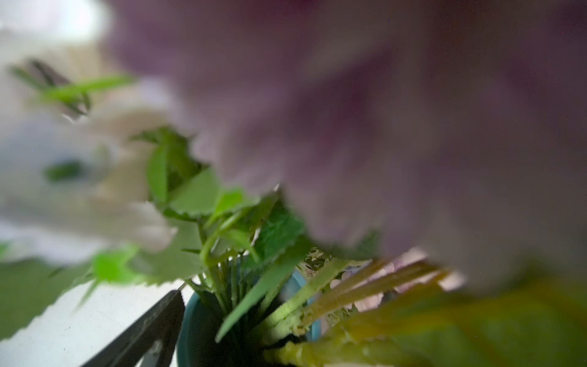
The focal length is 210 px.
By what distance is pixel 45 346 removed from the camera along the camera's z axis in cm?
25.1

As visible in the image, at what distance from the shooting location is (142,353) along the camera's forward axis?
0.068 m

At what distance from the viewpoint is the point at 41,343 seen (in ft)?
0.831

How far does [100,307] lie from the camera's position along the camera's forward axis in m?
0.284

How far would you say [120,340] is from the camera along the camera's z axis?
6.4 centimetres

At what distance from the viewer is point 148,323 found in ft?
0.248
